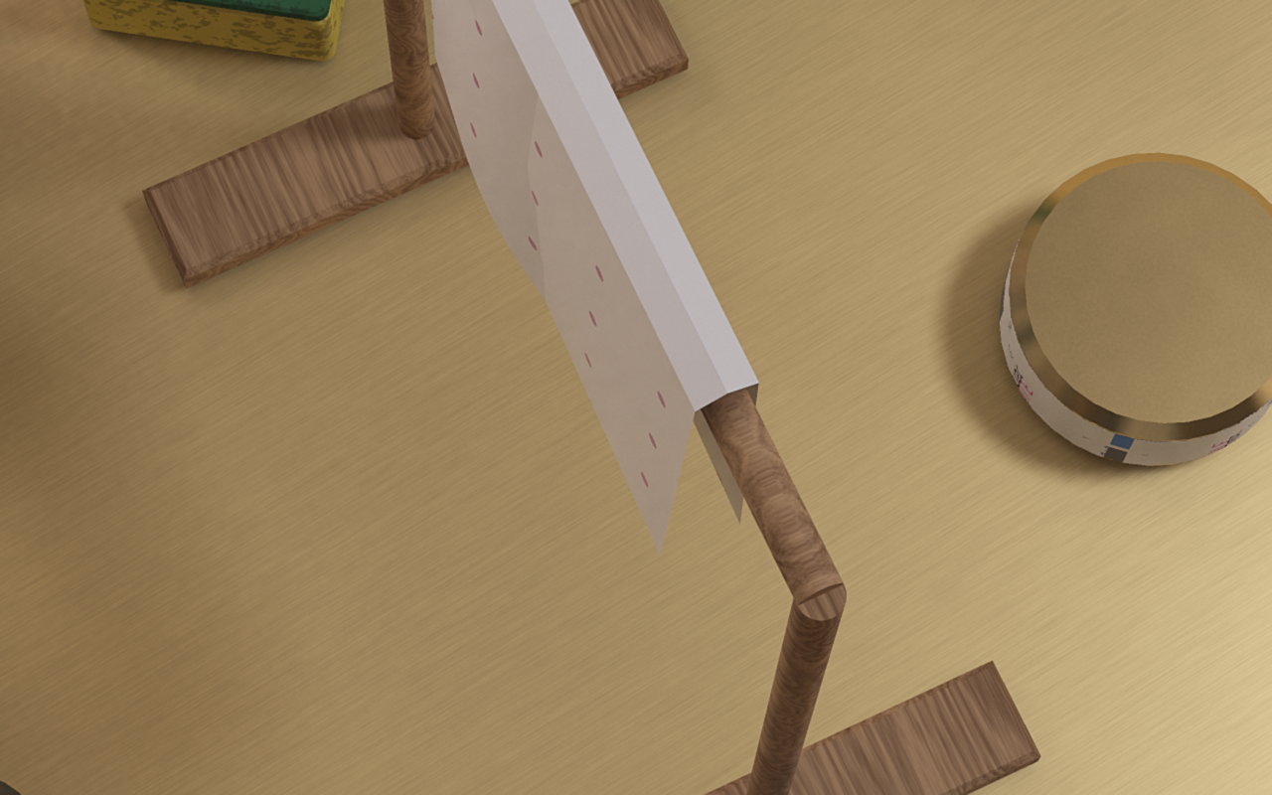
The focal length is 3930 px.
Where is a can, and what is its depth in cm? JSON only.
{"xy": [1144, 309], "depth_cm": 110.1}
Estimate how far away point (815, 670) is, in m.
0.86
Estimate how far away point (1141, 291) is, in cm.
110.2
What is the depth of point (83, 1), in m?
1.14
